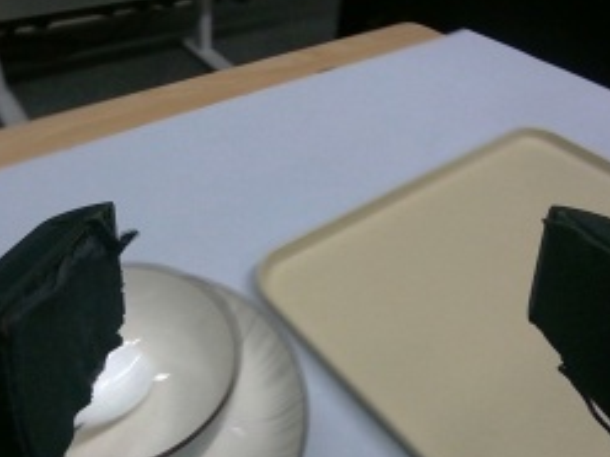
the depth at the surface at [589, 325]? It's 87 mm away.
What depth would a depth sensor at the camera report for the surface at [335, 266]? Looks like 396 mm.
Looking from the camera, how much further away is the surface at [475, 197] than the surface at [286, 337]? The surface at [475, 197] is 133 mm farther back.
distance from camera to the surface at [520, 421]? Close to 318 mm.
what's the real distance the surface at [520, 421] to the surface at [589, 325] The distance is about 263 mm.
please estimate depth for the surface at [431, 249] The camera is 421 mm from the surface at [431, 249].
Camera distance of the surface at [23, 298]? It's 67 mm away.
